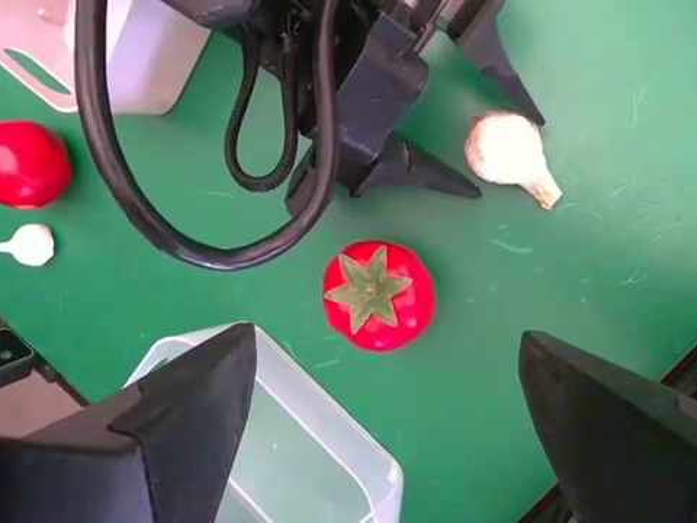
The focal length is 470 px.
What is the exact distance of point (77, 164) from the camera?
0.395m

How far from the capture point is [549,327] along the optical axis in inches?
11.47

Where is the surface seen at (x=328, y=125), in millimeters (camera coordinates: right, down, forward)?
(-7, -50, 174)

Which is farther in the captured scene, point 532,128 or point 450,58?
point 450,58

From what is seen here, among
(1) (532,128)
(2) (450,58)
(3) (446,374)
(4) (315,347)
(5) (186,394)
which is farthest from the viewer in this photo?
(4) (315,347)

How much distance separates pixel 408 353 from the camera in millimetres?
324

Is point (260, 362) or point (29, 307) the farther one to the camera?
point (29, 307)

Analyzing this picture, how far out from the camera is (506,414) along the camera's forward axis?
308 mm

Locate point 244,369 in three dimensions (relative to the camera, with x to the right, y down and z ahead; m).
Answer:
(-0.021, 0.022, 0.096)

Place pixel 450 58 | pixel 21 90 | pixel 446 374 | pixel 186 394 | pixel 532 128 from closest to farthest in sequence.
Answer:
pixel 186 394
pixel 532 128
pixel 450 58
pixel 446 374
pixel 21 90

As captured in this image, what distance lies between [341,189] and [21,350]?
34.4 cm

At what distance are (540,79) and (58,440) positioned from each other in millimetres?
292

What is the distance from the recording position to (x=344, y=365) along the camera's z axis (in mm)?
341

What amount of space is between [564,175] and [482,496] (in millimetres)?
219

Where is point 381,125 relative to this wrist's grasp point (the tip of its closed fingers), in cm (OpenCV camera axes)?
(0.4, -7.9, 9.8)

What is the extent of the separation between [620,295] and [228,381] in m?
0.263

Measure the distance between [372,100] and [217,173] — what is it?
0.193m

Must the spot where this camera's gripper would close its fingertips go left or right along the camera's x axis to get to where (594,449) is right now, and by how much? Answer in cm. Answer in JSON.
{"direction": "right", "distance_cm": 3.2}

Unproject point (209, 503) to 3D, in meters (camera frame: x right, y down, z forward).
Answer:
(-0.024, 0.042, 0.081)

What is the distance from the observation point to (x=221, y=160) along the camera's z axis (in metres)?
0.350

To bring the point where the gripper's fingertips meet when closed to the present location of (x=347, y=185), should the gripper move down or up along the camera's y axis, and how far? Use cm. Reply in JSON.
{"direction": "up", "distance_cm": 6.1}

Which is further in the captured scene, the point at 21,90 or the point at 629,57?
the point at 21,90

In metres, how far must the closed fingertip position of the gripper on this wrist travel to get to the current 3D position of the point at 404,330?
0.151

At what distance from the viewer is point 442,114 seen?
0.965 feet

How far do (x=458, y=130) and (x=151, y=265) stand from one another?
0.855 ft

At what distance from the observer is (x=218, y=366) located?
82 millimetres

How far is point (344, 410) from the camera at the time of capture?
34.5 cm
